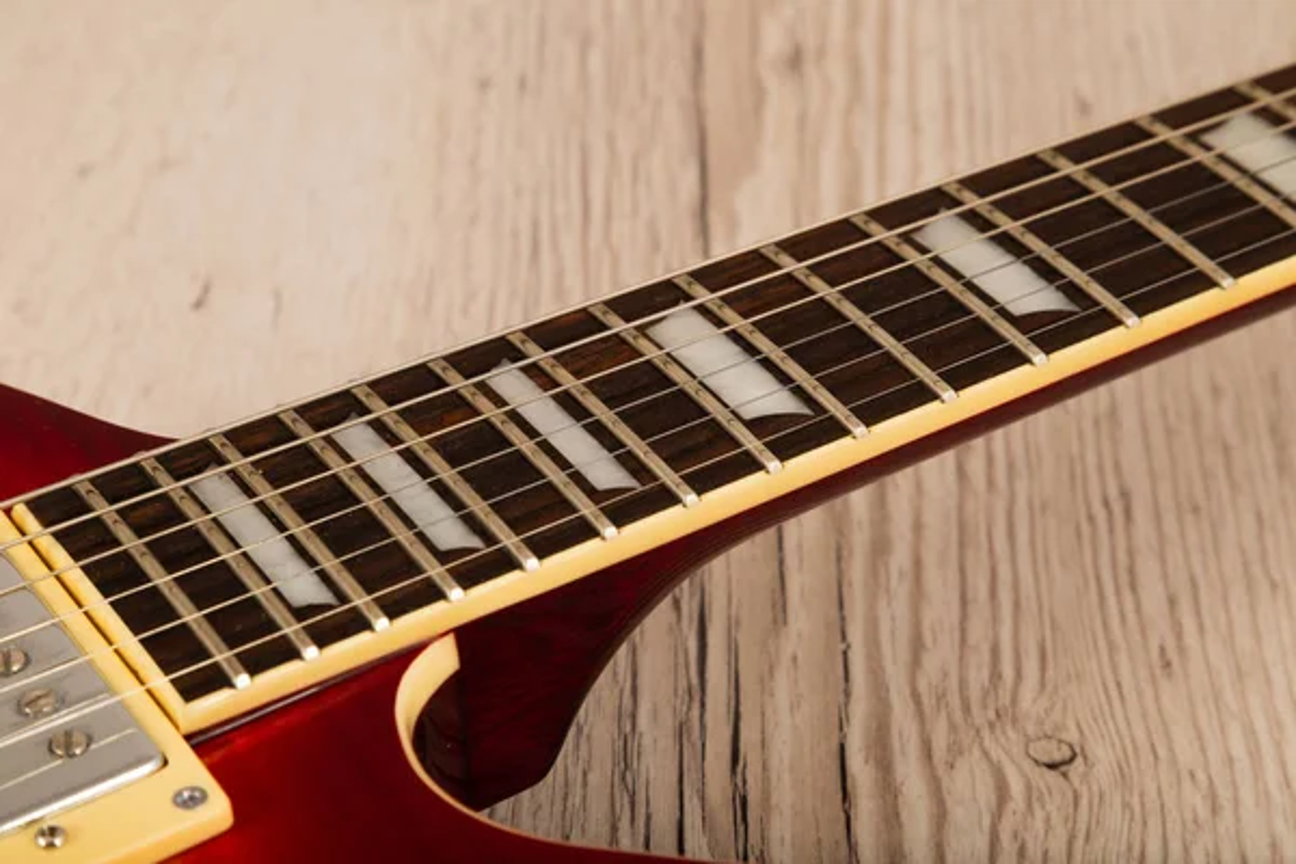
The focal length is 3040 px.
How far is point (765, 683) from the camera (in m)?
0.640
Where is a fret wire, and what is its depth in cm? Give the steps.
Location: (167, 586)
Edges: (78, 482), (247, 685)
Apparent size = √((247 − 78)² + (685 − 482)²) = 264 px
Real size ≈ 4.6 cm
Depth = focal length × real size / apparent size = 3040 × 4.6 / 264 = 53.0 cm
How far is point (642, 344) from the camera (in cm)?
58.1
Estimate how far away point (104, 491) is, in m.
0.553
